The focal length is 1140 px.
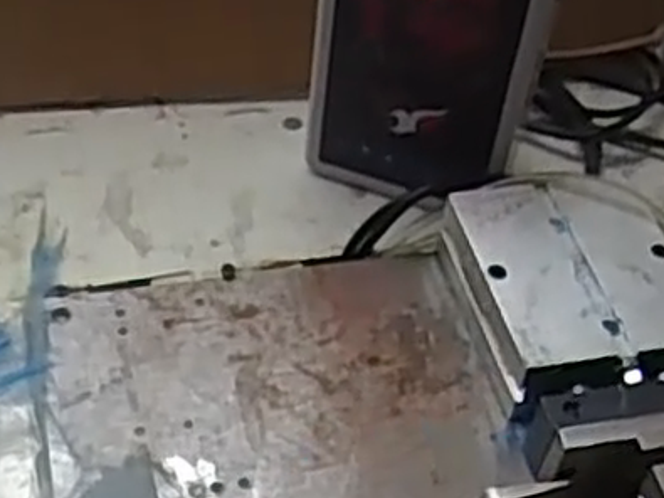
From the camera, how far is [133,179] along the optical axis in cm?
61.9

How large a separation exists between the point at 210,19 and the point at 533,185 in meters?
0.209

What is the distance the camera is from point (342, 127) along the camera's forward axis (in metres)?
0.605

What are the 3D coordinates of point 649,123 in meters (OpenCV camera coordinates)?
(0.192, -0.075, 0.690)

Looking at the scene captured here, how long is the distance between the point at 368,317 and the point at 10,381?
0.169 m

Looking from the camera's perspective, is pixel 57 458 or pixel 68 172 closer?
pixel 57 458

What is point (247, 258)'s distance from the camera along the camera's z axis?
0.584 metres

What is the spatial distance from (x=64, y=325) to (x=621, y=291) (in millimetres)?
257

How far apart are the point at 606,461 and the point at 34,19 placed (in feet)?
1.294

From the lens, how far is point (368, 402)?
1.686ft

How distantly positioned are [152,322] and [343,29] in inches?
6.73

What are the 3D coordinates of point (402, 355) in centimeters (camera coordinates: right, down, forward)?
(3.3, 5.0, 53.4)

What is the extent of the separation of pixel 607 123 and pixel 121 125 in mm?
282

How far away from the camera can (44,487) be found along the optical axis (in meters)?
0.473

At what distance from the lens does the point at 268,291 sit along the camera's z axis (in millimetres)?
555

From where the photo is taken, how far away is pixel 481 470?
1.622 feet

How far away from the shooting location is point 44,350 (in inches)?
20.40

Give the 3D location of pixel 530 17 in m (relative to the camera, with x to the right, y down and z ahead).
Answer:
(0.090, -0.105, 0.523)

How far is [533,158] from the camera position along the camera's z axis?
2.138ft
